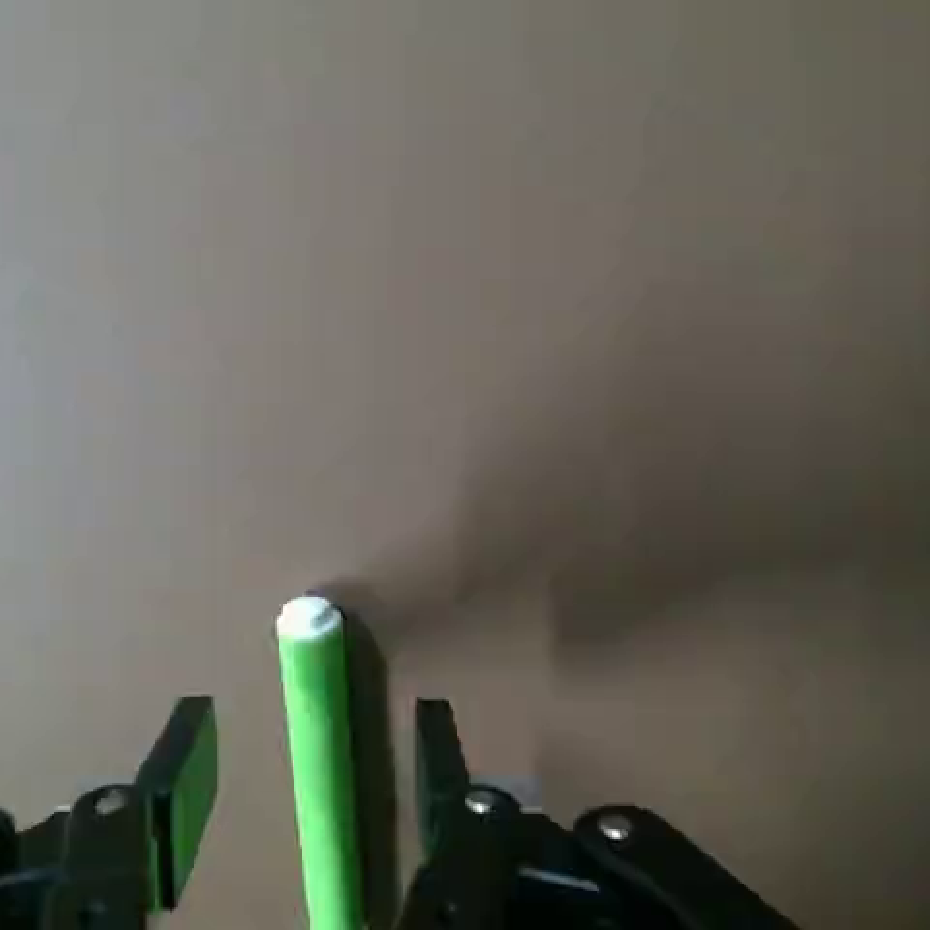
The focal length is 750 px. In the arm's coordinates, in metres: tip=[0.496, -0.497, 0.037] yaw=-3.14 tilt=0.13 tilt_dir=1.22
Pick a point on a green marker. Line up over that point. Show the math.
Green marker: at (314, 737)
Spot straight below the gripper: (325, 689)
Gap right in the picture ~ -0.003 m
Gap up in the picture ~ -0.012 m
Picture right, in the arm's axes = (cos(yaw), sin(yaw)) = (cos(-3.14), sin(-3.14)) = (-1.000, -0.002)
Picture up, in the arm's axes = (-sin(yaw), cos(yaw)) = (0.002, -1.000)
Move = gap right * picture right + gap up * picture up = -0.003 * (-1.000, -0.002) + (-0.012) * (0.002, -1.000) = (0.003, 0.012) m
Target = tip + move = (0.496, -0.497) + (0.003, 0.012) = (0.499, -0.485) m
Distance to move = sqrt(0.003**2 + 0.012**2) = 0.012 m
Lined up to begin with (within 0.02 m)? 0.012 < 0.02, so yes
